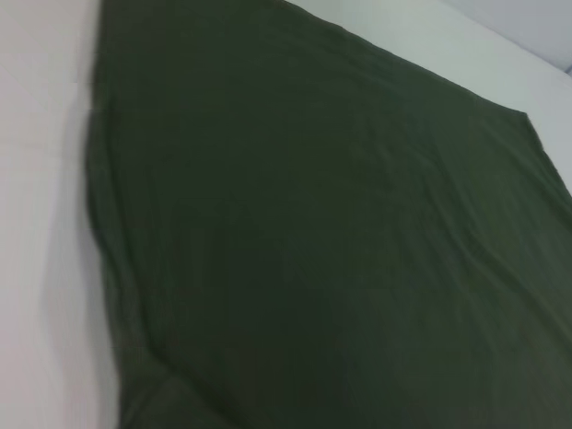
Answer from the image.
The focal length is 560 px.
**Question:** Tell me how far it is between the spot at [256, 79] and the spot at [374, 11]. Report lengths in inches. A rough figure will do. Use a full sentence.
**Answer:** The straight-line distance between the spot at [256, 79] and the spot at [374, 11] is 12 in.

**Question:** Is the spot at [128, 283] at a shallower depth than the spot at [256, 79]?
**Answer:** yes

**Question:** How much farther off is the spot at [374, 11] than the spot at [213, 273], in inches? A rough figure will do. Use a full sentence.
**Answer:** Seen from the camera, the spot at [374, 11] lies further off than the spot at [213, 273] by about 16 in.

